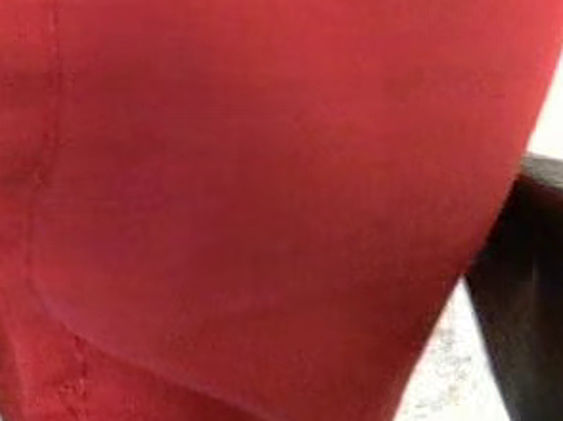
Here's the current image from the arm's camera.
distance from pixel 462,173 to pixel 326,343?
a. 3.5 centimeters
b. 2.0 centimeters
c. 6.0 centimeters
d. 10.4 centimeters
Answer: b. 2.0 centimeters
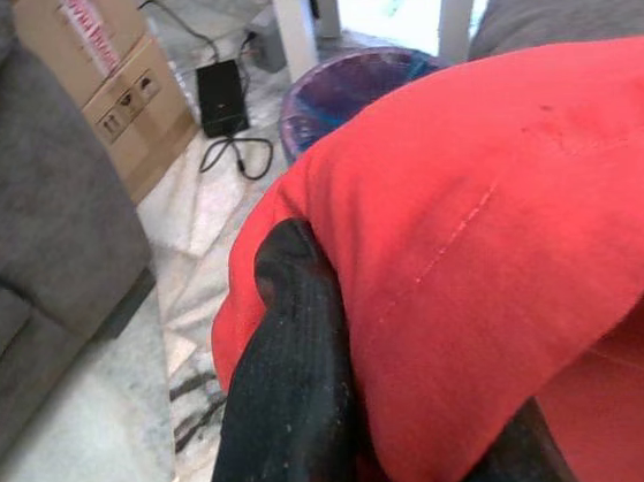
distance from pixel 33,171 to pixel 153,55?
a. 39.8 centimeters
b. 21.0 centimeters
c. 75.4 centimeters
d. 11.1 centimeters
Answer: a. 39.8 centimeters
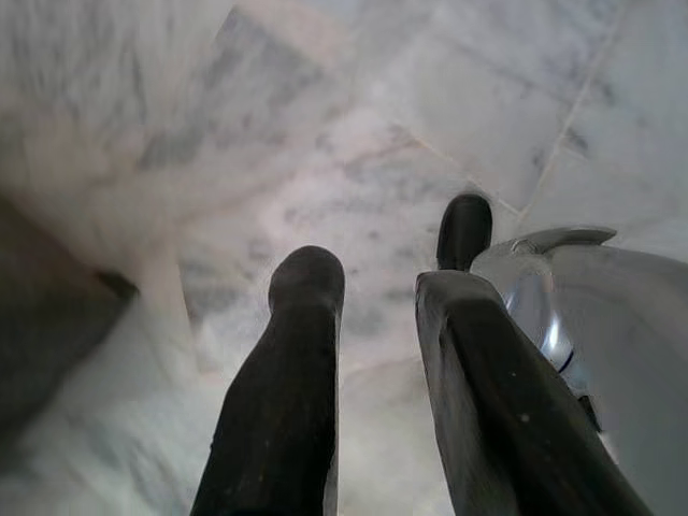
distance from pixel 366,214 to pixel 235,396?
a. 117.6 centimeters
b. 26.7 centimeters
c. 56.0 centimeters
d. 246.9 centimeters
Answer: c. 56.0 centimeters
